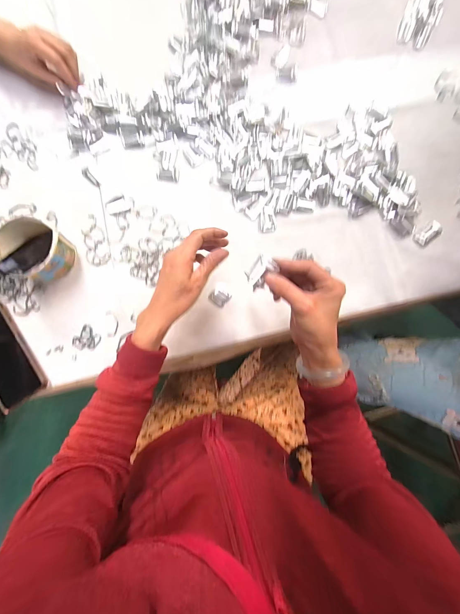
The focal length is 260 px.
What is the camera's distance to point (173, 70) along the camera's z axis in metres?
0.459

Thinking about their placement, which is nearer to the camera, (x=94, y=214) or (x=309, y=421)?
(x=309, y=421)

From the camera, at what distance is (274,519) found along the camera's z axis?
0.246 m

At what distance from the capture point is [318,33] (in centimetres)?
49.1

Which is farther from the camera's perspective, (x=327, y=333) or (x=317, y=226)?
(x=317, y=226)

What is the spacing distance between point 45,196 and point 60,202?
0.031 meters

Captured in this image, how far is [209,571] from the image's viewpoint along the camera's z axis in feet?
0.525

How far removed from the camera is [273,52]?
0.480 metres

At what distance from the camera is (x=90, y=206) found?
44.2 centimetres

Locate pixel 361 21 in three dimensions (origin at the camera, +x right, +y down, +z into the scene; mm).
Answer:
(268, -588, 498)

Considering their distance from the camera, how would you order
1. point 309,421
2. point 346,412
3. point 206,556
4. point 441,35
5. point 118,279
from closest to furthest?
point 206,556 → point 346,412 → point 309,421 → point 118,279 → point 441,35

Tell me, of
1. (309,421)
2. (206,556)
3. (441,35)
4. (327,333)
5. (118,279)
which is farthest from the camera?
(441,35)

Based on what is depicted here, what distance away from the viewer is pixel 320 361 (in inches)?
12.14

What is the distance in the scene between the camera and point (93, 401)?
321 mm

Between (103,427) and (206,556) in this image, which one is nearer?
(206,556)

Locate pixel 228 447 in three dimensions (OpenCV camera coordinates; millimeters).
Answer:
(-3, 161, 306)

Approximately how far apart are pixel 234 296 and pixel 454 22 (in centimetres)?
72.9

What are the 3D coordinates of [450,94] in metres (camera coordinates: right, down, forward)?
(0.432, -0.421, 0.490)

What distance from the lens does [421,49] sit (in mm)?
499

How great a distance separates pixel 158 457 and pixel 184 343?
7.07 inches

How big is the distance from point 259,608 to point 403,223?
1.788 feet

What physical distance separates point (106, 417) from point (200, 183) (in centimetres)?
40.3

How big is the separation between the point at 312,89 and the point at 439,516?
210.3 cm
